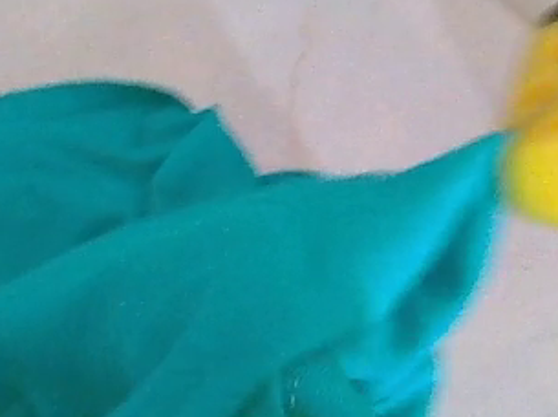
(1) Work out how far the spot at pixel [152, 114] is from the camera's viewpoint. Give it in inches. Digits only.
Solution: 15.8
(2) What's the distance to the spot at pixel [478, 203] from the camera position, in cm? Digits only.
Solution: 11.0
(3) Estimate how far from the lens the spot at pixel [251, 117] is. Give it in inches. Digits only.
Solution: 17.2
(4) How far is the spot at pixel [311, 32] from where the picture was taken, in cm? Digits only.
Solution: 49.7
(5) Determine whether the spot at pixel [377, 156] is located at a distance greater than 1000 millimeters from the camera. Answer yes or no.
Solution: No
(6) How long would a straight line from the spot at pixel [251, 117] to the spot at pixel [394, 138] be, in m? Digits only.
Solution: 0.100
